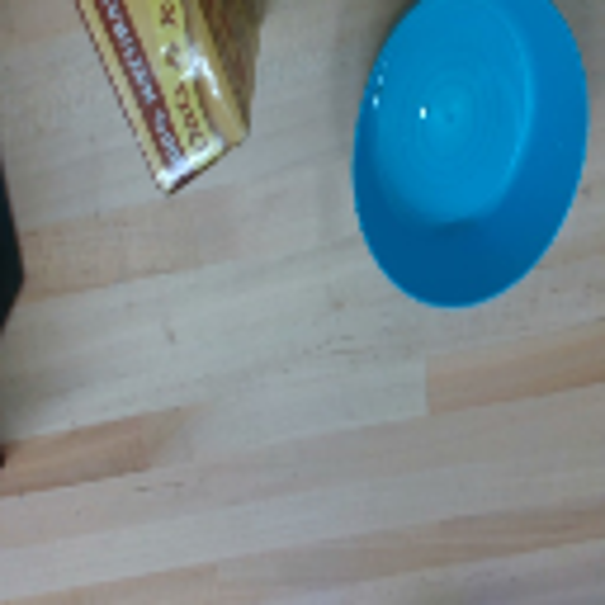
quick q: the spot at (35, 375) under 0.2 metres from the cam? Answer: nope
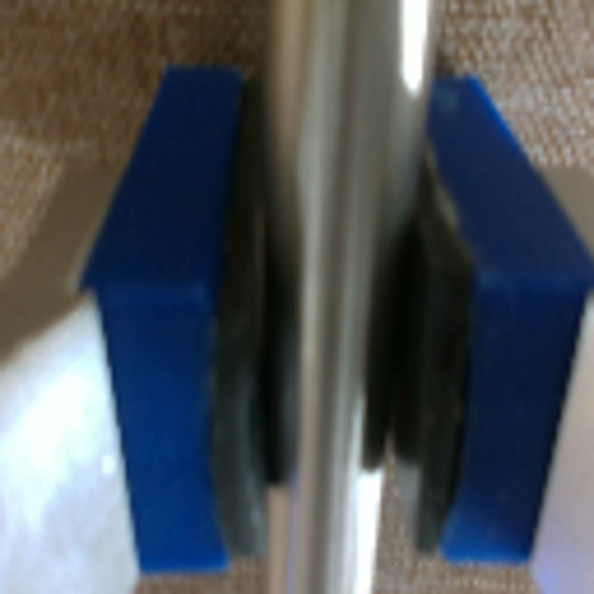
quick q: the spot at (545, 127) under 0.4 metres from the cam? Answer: yep
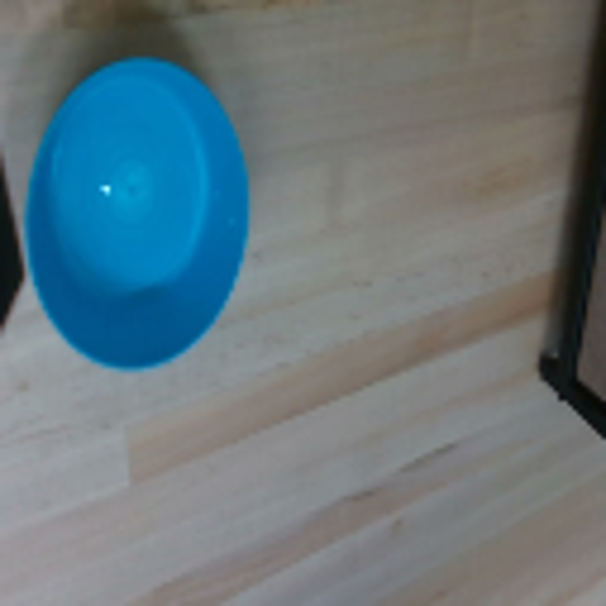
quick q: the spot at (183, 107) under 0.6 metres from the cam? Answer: yep
